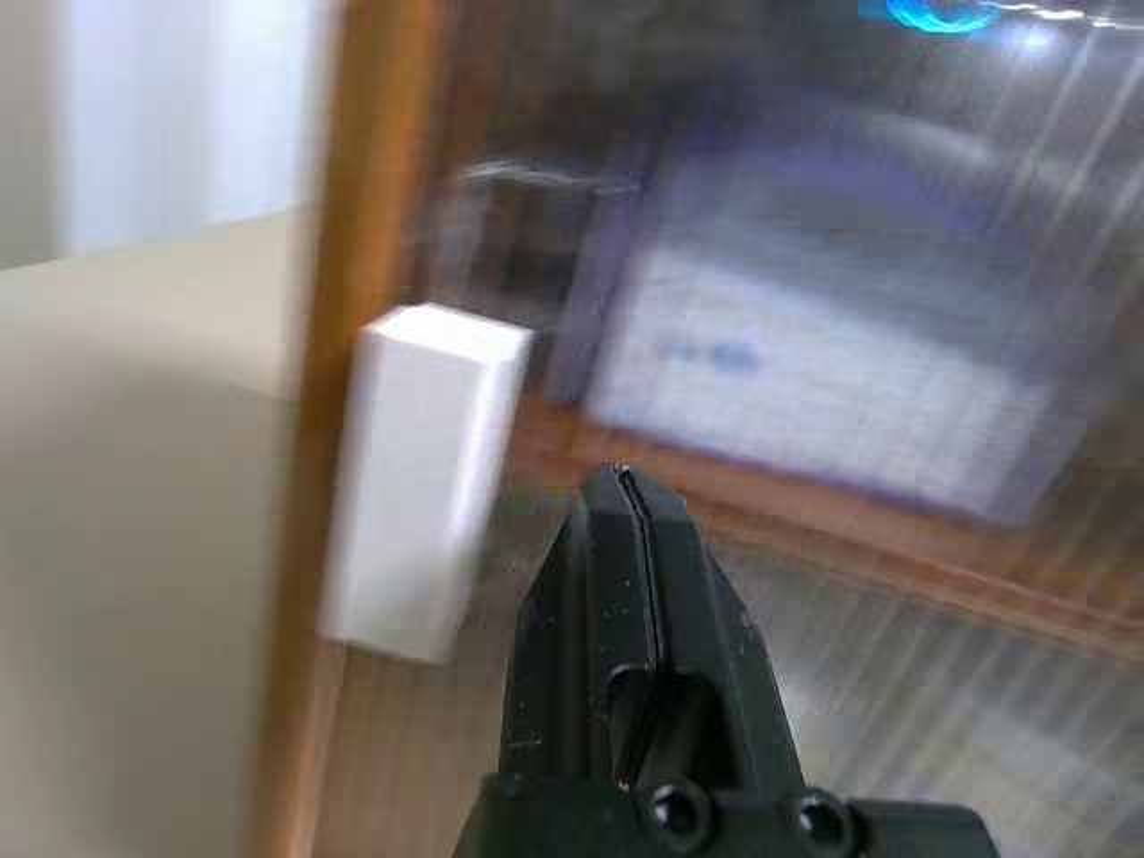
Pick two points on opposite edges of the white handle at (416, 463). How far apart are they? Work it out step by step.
True size ≈ 5.4 cm
Endpoints: (372, 650), (453, 309)
Size in the image = √((453 - 372)² + (650 - 309)²) = 350 px
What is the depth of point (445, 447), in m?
0.097
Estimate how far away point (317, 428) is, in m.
0.106
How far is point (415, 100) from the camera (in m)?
0.098
